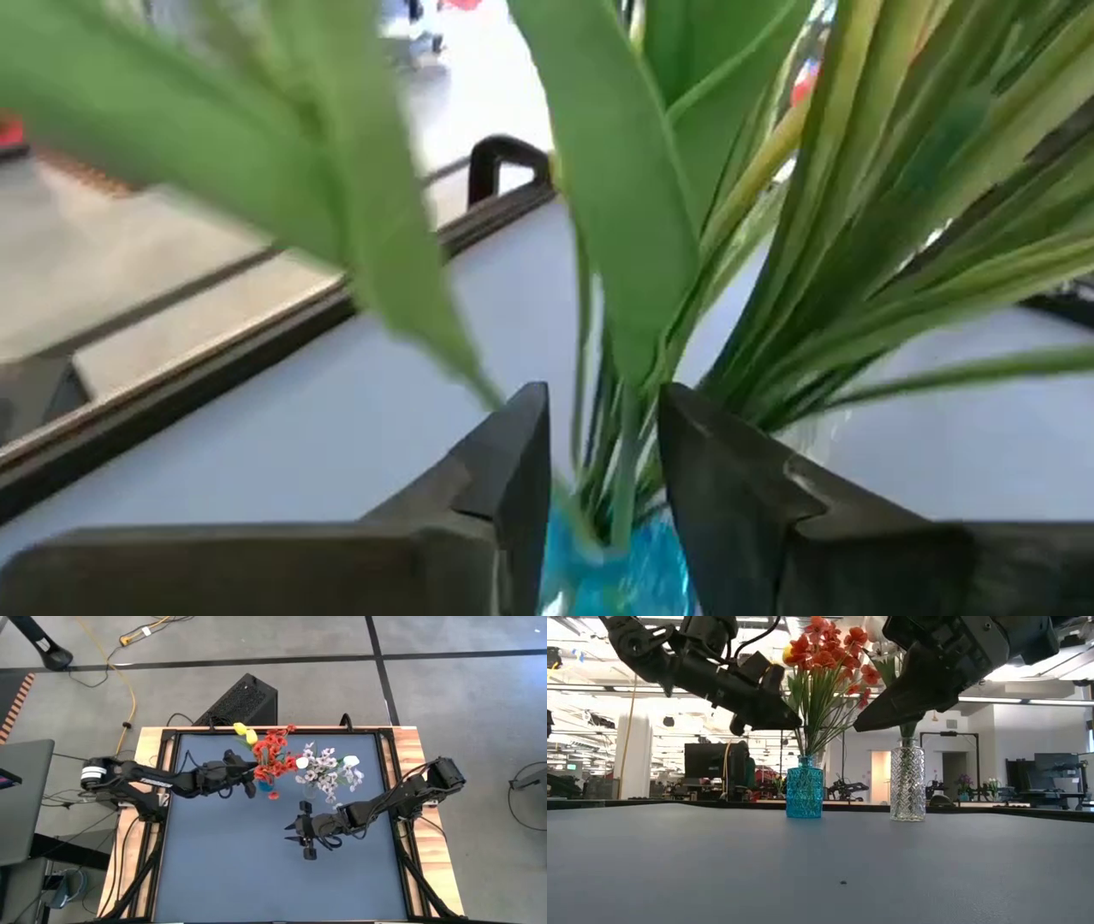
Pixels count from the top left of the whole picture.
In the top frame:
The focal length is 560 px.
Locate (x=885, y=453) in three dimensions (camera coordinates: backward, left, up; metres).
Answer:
(-0.321, -0.197, -0.085)

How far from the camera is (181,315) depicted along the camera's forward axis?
1591 mm

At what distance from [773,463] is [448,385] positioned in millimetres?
280

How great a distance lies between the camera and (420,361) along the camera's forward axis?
0.349 m

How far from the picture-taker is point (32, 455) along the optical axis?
0.259m

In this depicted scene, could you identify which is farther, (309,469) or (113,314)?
(113,314)

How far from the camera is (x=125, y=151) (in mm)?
64

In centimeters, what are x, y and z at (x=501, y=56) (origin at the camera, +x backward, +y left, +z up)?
(-396.3, 33.0, 177.7)

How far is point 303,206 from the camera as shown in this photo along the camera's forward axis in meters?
0.077

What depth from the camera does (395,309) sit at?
0.299 ft

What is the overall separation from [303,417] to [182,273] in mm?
1775

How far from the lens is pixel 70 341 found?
146.9 centimetres

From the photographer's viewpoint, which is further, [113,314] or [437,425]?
[113,314]

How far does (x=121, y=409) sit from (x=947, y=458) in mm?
454

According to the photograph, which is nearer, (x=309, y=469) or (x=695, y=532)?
(x=695, y=532)

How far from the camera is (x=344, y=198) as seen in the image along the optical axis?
0.080 metres

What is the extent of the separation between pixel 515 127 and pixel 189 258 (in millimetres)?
1690
